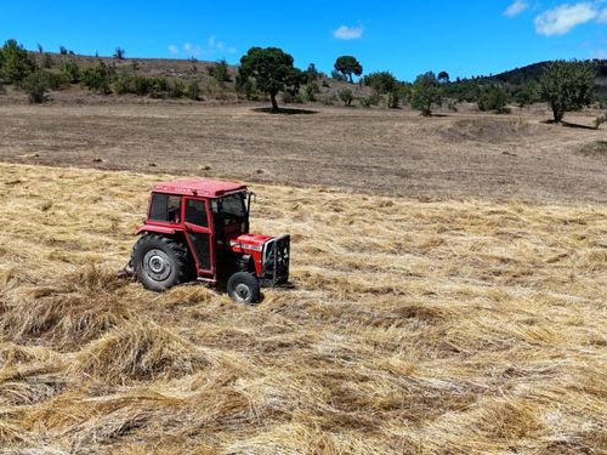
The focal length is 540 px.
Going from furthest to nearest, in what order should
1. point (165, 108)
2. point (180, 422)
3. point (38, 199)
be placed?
point (165, 108) > point (38, 199) > point (180, 422)

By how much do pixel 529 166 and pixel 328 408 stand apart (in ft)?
90.6

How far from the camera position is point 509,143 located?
139 feet

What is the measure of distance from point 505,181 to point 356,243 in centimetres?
1400

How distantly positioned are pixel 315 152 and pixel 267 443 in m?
28.9

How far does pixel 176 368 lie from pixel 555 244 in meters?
10.00

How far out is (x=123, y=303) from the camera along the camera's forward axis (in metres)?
8.28

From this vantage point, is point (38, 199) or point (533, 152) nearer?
point (38, 199)

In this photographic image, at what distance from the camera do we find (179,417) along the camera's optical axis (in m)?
5.54

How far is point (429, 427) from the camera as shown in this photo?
18.0ft

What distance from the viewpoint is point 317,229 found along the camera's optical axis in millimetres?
13715

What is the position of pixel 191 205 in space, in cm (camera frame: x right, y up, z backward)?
(-188, 37, -911)

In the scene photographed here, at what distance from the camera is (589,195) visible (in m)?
21.2

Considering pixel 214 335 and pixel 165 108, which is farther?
pixel 165 108

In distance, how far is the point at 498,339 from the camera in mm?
7627

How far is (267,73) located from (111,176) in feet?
119

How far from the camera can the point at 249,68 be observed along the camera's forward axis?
53573 mm

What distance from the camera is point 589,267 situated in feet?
36.9

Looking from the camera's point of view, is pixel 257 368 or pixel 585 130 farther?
pixel 585 130

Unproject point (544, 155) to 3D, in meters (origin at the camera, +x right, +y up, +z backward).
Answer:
(16.10, 4.79, -35.93)

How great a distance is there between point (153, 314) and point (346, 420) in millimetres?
3855

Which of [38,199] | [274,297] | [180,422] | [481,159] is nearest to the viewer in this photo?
[180,422]

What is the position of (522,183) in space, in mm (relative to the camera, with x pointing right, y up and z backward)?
(9639, 1922, -23674)
